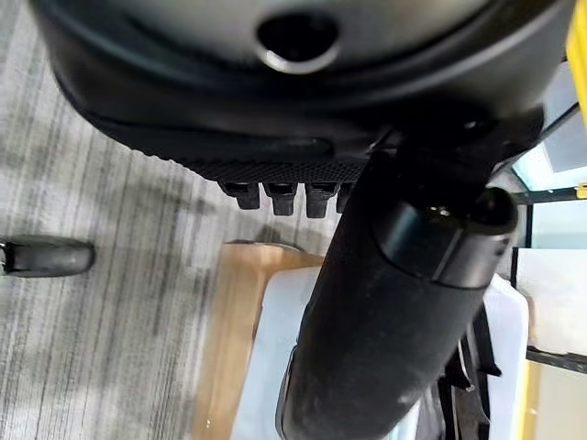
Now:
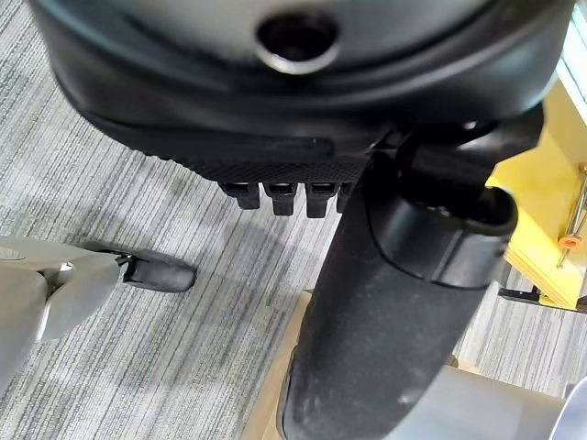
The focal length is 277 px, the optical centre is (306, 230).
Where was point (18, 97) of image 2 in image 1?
out of view
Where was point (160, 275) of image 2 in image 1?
[48, 258]
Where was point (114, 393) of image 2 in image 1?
[42, 392]
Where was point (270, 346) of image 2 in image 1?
[202, 305]
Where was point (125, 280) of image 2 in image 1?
[7, 271]
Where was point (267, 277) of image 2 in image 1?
[179, 237]
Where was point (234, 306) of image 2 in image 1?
[151, 275]
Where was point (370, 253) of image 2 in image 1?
on the gripper
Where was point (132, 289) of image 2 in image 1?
[22, 281]
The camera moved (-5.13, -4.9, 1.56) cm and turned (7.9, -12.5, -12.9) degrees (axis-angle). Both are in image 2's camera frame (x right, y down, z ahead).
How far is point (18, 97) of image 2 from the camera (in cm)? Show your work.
In image 1: out of view, so can't triangulate
Depth by eye: about 45.6 cm
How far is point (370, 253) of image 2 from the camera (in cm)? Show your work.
In image 1: it moves with the camera, so can't triangulate
Depth by eye: about 6.8 cm
